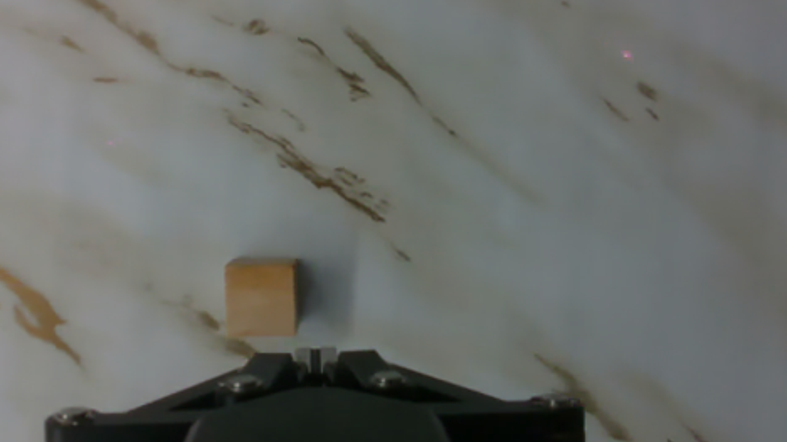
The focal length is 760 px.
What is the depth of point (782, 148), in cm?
34.2
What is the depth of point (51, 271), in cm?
35.4
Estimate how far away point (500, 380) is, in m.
0.344
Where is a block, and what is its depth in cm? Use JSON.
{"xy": [259, 278], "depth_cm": 32.2}
